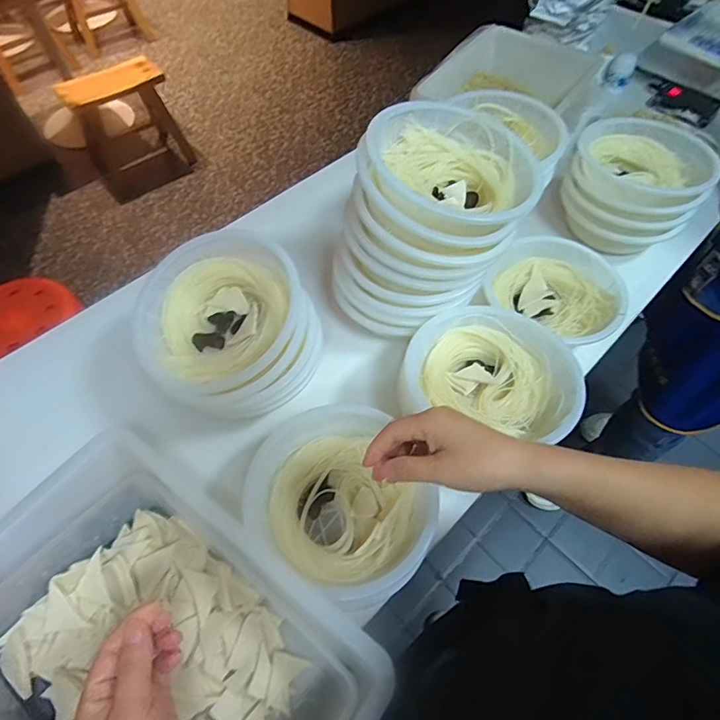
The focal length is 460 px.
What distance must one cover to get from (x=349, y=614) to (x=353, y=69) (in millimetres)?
2803

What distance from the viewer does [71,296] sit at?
1132 millimetres

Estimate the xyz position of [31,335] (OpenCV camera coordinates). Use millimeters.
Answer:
(-770, -58, 1080)

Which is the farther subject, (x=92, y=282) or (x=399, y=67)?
(x=399, y=67)

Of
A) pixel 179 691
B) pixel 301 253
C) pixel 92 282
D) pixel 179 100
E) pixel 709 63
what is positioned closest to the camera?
pixel 179 691

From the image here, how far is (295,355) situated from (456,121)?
31.8 cm

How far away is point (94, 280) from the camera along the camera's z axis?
1.865 meters

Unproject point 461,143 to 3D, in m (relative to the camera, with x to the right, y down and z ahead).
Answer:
(0.117, -0.248, 0.529)

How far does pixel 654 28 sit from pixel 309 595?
117.4cm

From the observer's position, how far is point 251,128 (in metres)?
2.308

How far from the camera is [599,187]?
2.082 feet

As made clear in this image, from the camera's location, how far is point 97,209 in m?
2.037

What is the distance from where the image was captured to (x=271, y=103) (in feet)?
7.867

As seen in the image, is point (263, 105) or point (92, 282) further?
point (263, 105)

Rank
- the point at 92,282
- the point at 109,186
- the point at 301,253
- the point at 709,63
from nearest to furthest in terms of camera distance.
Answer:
the point at 301,253
the point at 709,63
the point at 92,282
the point at 109,186

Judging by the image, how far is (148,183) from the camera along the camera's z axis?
217.0 centimetres

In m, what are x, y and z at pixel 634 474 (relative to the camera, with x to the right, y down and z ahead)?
(0.204, 0.085, 0.341)

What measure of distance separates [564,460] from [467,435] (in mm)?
75

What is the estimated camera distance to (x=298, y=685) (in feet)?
1.394

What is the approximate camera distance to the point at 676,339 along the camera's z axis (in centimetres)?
88.8

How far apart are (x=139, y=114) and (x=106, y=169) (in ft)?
1.596

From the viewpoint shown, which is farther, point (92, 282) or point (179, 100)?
point (179, 100)

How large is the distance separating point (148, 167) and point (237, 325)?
2069 mm
